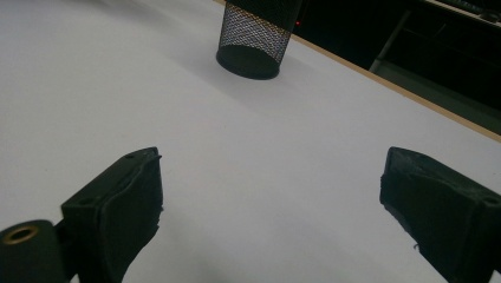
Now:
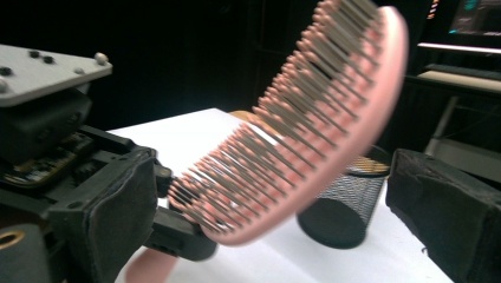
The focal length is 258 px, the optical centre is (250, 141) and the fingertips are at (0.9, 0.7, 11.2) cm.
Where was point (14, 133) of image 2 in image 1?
out of view
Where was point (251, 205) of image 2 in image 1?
out of view
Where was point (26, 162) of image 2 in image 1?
out of view
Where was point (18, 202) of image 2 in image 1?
out of view
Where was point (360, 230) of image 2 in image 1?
[274, 67]
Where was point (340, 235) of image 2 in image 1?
[256, 68]
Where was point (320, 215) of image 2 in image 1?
[237, 54]
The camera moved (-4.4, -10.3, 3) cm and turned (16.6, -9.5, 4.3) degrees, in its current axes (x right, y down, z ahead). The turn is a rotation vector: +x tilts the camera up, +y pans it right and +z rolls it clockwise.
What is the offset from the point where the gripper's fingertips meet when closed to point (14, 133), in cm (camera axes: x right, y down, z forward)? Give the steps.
Match in image 1: out of view, so can't triangulate
Estimated depth ≈ 12.9 cm
Right of the camera = (x - centre x) × depth / focal length = (14 - 250) × 12.9 / 258 = -11.8 cm
Down from the camera = (y - centre y) × depth / focal length = (133 - 141) × 12.9 / 258 = -0.4 cm
Offset = (right, down, depth) - fingertips = (-11.8, -0.4, 12.9) - (0.9, 0.7, 11.2) = (-12.7, -1.1, 1.7) cm
Between the fingers? no
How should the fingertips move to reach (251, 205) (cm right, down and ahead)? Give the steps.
Match in image 1: out of view, so can't triangulate
Estimated depth ≈ 10.0 cm
Right of the camera = (x - centre x) × depth / focal length = (251 - 250) × 10.0 / 258 = 0.0 cm
Down from the camera = (y - centre y) × depth / focal length = (205 - 141) × 10.0 / 258 = 2.5 cm
Offset = (right, down, depth) - fingertips = (0.0, 2.5, 10.0) - (0.9, 0.7, 11.2) = (-0.9, 1.8, -1.2) cm
Between the fingers? maybe
